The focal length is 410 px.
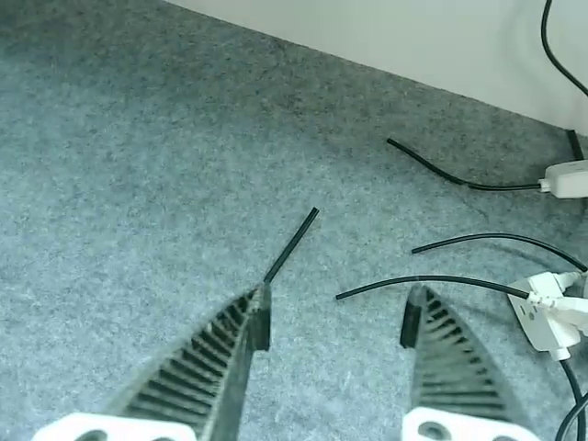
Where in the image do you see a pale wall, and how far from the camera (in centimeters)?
[386, 36], 34.7 centimeters

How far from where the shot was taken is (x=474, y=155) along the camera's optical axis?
1.153 ft

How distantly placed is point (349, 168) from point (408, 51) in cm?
11.2

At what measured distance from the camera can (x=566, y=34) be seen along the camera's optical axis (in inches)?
11.30

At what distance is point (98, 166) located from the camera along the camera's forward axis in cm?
34.5

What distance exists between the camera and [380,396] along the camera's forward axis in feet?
0.919

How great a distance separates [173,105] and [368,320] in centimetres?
24.9

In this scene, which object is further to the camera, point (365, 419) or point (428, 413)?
point (365, 419)

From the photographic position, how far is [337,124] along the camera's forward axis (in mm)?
363

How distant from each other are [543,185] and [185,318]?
0.291 m

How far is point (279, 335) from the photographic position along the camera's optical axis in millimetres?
294

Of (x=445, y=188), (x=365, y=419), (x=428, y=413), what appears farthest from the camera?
(x=445, y=188)

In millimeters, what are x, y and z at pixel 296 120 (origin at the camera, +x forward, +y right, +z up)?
(364, -8, 88)

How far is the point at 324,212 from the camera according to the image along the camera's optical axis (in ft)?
1.085

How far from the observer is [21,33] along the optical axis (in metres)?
0.402

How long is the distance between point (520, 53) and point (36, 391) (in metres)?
0.421

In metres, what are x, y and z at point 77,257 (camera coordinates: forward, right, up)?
(0.314, -0.172, -0.027)

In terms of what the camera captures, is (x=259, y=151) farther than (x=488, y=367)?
Yes
